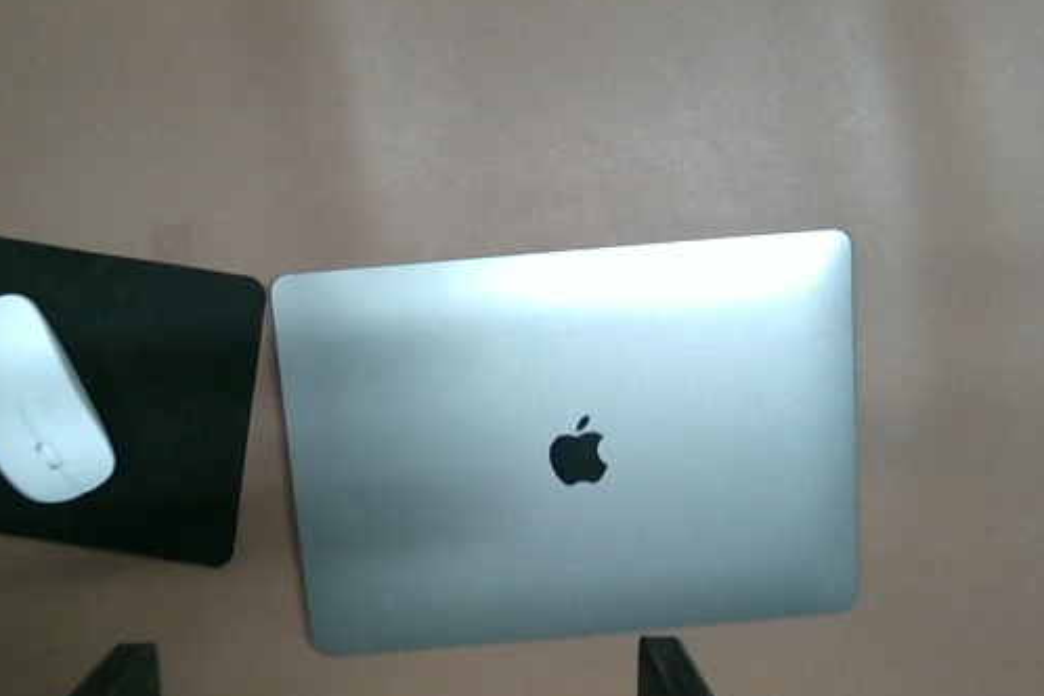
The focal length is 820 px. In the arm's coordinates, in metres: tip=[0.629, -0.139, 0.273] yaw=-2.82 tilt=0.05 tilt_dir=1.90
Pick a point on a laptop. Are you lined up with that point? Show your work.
Laptop: at (562, 445)
Going straight down, the gripper lands at: (435, 398)
Offset right in the image ≈ 0.068 m
Offset up in the image ≈ -0.028 m
Image right, in the arm's axes = (cos(yaw), sin(yaw)) = (cos(-2.82), sin(-2.82)) = (-0.949, -0.316)
Image up, in the arm's axes = (-sin(yaw), cos(yaw)) = (0.316, -0.949)
Move = offset right × image right + offset up × image up = 0.068 × (-0.949, -0.316) + (-0.028) × (0.316, -0.949) = (-0.073, 0.005) m
Target = tip + move = (0.629, -0.139) + (-0.073, 0.005) = (0.556, -0.134) m
Length of the move = √((-0.073)² + 0.005²) = 0.073 m
Lined up (within 0.02 m)? 0.073 ≥ 0.02, so no
